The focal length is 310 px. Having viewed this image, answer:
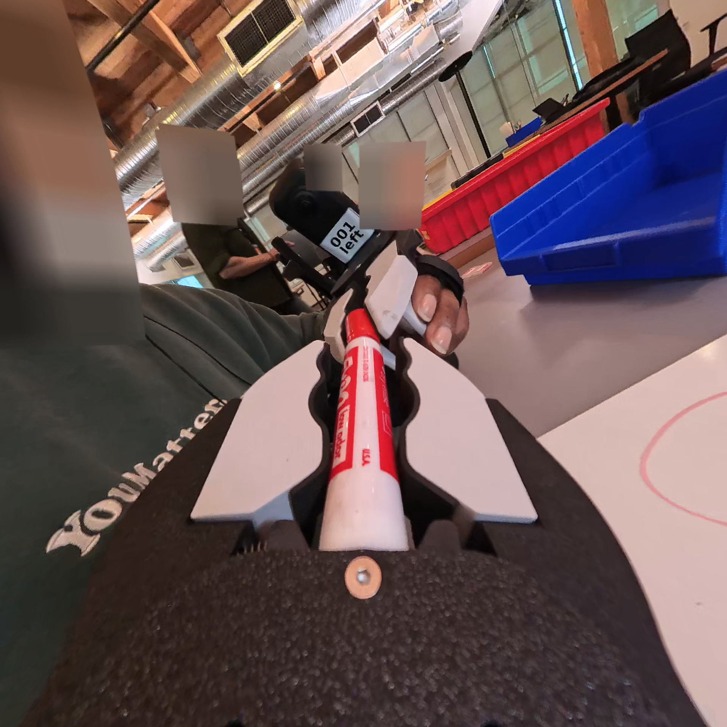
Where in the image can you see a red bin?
[511, 197]

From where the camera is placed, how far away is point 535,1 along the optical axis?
15.095 feet

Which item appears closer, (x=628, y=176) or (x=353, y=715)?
(x=353, y=715)

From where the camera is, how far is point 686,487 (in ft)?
0.448

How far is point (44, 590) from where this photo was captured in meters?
0.130

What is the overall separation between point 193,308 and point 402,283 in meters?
0.258

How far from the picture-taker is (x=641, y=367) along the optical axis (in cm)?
20.3

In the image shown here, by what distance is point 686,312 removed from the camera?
0.221 meters

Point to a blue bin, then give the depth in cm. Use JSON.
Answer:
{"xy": [629, 197], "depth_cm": 42.3}

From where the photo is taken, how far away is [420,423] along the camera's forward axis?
0.277 ft

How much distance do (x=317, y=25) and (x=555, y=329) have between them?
154.28 inches

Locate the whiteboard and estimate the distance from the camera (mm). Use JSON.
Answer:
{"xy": [629, 511], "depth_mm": 140}

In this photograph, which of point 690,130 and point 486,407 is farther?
point 690,130

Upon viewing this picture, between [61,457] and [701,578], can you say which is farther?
[61,457]

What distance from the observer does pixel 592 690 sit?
3.9 cm

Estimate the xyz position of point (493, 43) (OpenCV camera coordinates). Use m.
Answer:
(2.126, -5.234, 4.986)

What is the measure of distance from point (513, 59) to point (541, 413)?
7293 mm

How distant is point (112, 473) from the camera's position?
174 mm

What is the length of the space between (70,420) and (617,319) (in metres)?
0.399

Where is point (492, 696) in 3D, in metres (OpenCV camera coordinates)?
(0.016, 0.042, 0.038)
